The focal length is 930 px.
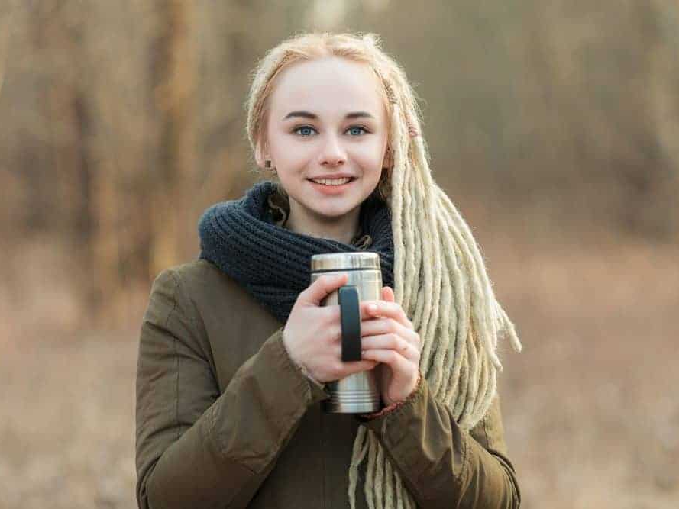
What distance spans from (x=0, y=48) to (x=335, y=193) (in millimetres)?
4793

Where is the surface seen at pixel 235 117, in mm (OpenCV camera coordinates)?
(-1390, -1830, 12429)

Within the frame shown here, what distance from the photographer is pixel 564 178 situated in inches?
838

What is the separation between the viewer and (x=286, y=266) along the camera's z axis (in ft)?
6.62

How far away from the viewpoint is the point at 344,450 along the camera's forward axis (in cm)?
204

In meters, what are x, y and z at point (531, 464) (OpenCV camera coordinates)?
(1.25, 1.37, 6.01)

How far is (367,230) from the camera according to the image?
87.7 inches

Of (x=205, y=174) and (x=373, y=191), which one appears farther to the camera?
(x=205, y=174)

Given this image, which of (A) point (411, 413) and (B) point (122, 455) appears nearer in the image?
(A) point (411, 413)

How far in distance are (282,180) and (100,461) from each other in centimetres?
406

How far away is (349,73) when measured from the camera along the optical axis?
2.11 metres

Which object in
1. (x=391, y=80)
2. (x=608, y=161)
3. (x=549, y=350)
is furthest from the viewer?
(x=608, y=161)

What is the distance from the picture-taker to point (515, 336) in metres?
2.23

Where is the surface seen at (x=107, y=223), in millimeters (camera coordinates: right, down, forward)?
(-2954, -389, 11843)

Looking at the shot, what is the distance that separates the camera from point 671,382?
816cm

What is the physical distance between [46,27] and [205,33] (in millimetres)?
4870

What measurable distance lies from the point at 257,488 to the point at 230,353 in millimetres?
298

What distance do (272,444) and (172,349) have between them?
354 millimetres

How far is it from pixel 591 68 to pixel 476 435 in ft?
68.0

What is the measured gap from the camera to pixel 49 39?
27.3ft

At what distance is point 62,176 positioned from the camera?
39.7 ft

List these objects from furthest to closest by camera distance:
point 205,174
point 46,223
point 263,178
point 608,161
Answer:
point 608,161 → point 46,223 → point 205,174 → point 263,178

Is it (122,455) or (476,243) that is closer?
(476,243)
